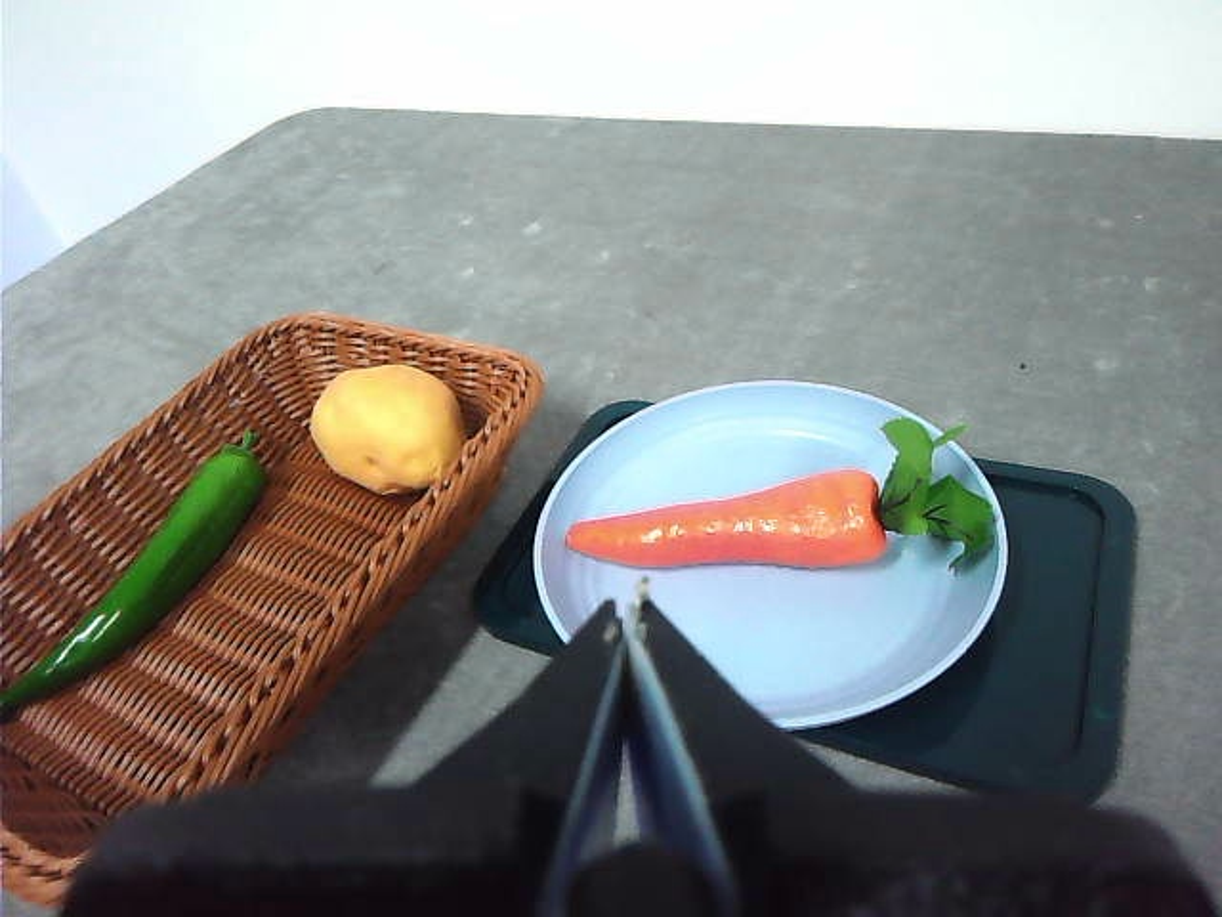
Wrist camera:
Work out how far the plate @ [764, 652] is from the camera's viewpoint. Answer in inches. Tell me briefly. The plate @ [764, 652] sits 13.9 in from the camera.
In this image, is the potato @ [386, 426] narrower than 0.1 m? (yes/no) yes
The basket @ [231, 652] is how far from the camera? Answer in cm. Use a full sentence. From where the picture was taken, the basket @ [231, 652] is about 38.9 cm away.
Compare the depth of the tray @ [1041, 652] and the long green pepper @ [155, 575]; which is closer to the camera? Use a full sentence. Out of the tray @ [1041, 652] and the long green pepper @ [155, 575], closest to the camera is the tray.
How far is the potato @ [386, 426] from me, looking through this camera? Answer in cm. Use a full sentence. The estimated depth of the potato @ [386, 426] from the camera is 40.0 cm.
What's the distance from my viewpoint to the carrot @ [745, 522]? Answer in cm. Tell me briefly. The carrot @ [745, 522] is at a depth of 37.0 cm.
